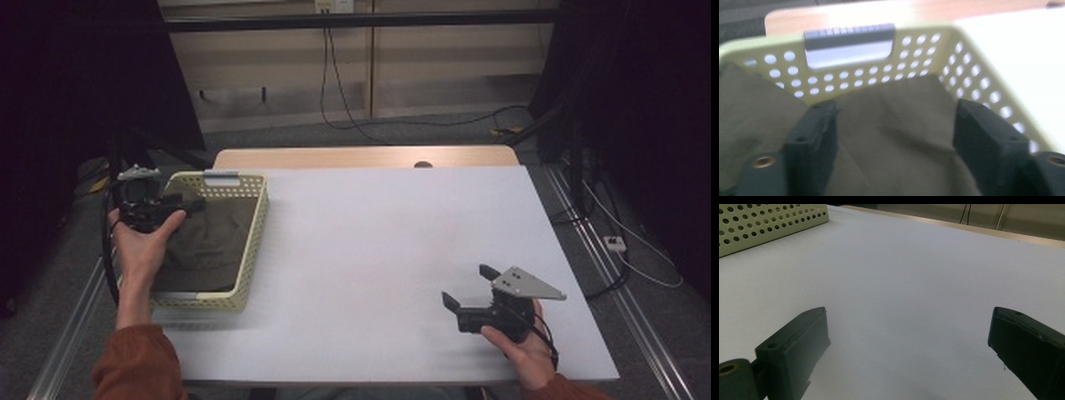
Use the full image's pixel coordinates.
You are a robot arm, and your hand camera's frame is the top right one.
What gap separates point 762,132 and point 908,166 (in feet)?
0.402

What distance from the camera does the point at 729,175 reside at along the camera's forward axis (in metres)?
0.097

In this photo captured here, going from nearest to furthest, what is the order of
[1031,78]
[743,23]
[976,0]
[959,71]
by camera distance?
[959,71]
[1031,78]
[976,0]
[743,23]

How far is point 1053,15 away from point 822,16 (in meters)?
0.394

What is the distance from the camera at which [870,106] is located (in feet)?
0.745

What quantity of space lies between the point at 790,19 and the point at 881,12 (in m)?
0.142

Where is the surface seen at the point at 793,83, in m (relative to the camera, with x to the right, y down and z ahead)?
(-0.089, -0.013, 0.207)

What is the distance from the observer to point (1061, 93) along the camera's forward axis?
12.50 inches

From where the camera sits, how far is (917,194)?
0.187 meters

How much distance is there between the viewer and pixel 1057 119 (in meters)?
0.290

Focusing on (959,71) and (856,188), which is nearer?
(856,188)

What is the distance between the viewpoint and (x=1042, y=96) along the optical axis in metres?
0.309

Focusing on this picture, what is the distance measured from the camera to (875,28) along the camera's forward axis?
0.203 m

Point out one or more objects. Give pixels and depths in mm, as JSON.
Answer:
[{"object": "cloth", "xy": [893, 156], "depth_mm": 206}]

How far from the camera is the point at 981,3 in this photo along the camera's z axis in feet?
1.493

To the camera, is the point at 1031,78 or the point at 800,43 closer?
the point at 800,43

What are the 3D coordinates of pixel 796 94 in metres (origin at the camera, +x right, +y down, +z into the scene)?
(-0.091, -0.003, 0.217)

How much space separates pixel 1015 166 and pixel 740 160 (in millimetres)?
114
